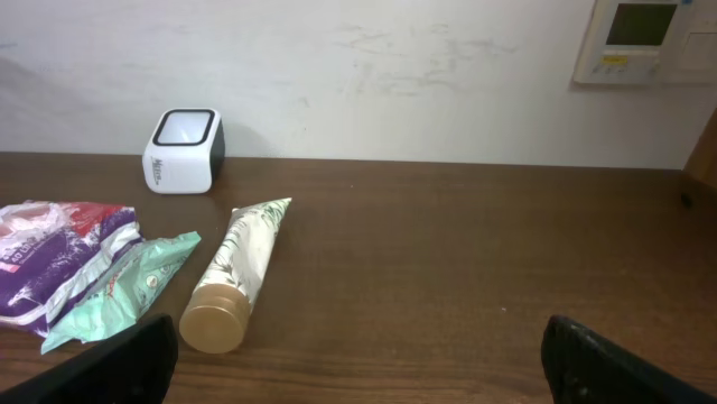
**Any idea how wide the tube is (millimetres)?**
48

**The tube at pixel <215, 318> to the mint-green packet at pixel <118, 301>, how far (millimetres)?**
82

